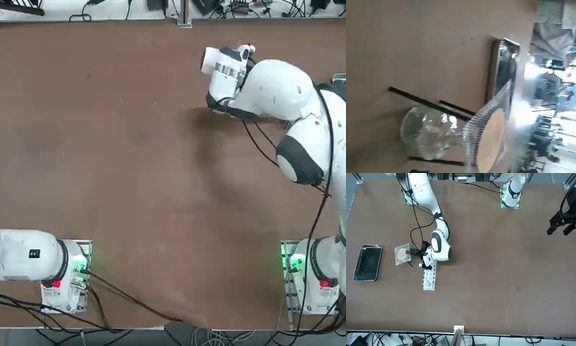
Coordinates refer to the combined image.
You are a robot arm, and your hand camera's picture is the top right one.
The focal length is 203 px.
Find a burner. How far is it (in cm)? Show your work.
Location: (426, 133)
Edges: (400, 126), (456, 139)
Apparent span = sqrt((456 - 400)^2 + (139 - 126)^2) = 57 px
Real span: about 7.9 cm
Distance from the camera = focal length * real span / apparent span = 203 * 7.9 / 57 = 28.1 cm
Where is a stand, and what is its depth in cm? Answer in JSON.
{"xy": [431, 105], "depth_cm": 23.4}
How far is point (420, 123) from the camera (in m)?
0.285
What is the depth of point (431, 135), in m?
0.270
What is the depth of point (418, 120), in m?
0.290
